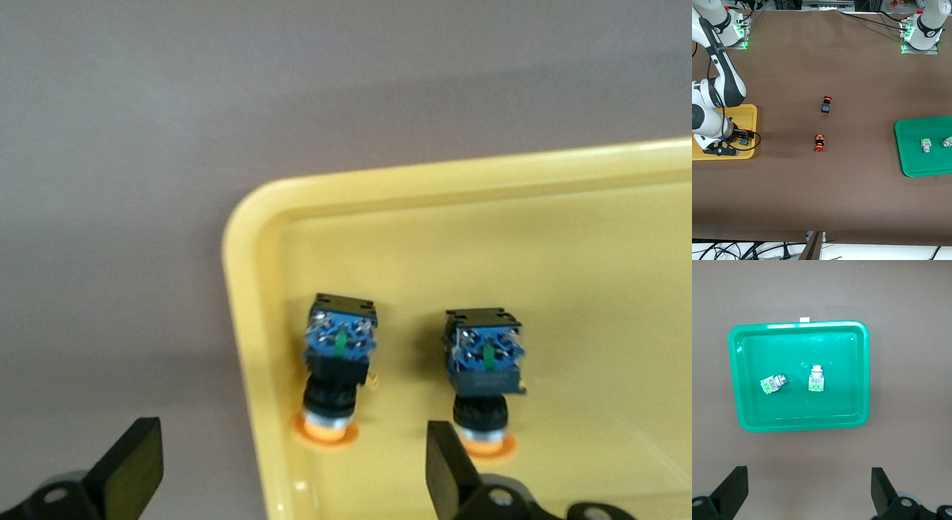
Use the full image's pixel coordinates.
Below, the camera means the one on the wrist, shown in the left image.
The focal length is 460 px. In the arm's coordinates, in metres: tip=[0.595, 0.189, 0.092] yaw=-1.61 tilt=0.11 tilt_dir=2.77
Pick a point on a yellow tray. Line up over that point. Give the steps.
Yellow tray: pixel (259, 236)
Where the gripper would land: (312, 350)
Offset right in the picture ≈ -0.024 m
Offset up in the picture ≈ 0.060 m
Picture right, in the arm's axes = (cos(yaw), sin(yaw)) = (cos(-1.61), sin(-1.61)) = (-0.039, -0.999)
Picture up, in the arm's axes = (-sin(yaw), cos(yaw)) = (0.999, -0.039)
Move = offset right · picture right + offset up · picture up = -0.024 · (-0.039, -0.999) + 0.060 · (0.999, -0.039) = (0.061, 0.022) m
Target = tip + move = (0.595, 0.189) + (0.061, 0.022) = (0.656, 0.211) m
Length of the move = √(0.061² + 0.022²) = 0.065 m
Lined up before the move (within 0.02 m)? 0.065 ≥ 0.02, so no
